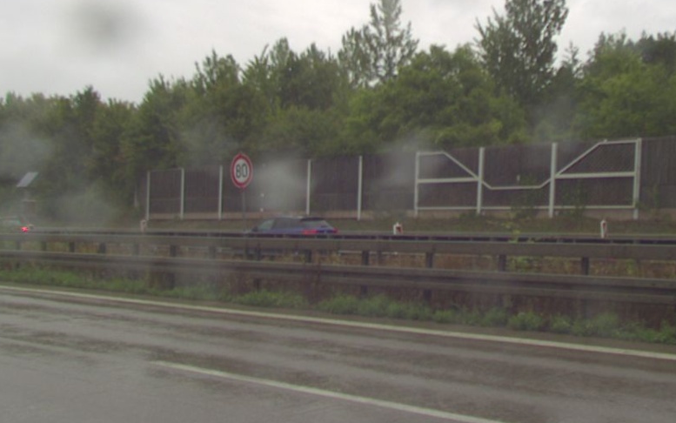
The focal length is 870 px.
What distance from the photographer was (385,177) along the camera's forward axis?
152ft

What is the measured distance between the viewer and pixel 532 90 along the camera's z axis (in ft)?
195

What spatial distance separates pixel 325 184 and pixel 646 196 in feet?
62.2

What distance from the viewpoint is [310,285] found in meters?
14.5

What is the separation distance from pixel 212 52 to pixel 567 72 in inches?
1001

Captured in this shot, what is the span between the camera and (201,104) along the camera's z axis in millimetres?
57715

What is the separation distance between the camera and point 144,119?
63.5 m

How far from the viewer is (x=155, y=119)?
6167cm

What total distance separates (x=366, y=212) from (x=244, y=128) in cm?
1165

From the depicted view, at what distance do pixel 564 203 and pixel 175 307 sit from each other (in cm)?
2767

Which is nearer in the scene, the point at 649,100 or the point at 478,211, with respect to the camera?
the point at 649,100

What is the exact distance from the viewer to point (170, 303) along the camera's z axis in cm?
1660

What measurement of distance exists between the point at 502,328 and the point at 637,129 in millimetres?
29200

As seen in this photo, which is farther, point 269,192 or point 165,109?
point 165,109

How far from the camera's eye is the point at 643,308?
11.3 m

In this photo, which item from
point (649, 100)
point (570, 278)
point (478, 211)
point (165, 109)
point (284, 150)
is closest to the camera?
point (570, 278)

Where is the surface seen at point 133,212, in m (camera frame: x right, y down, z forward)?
(-14.77, 0.10, 63.11)

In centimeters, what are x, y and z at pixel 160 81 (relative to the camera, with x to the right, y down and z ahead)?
(-1313, -933, 6458)

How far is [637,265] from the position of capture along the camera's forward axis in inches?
464

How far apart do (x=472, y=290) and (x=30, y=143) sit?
6585cm

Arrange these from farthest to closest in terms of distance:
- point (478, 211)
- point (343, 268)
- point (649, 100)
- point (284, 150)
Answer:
point (284, 150) → point (478, 211) → point (649, 100) → point (343, 268)

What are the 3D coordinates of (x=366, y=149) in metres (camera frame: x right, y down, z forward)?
(1.59, -3.37, 48.19)

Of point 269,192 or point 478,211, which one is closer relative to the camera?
point 478,211
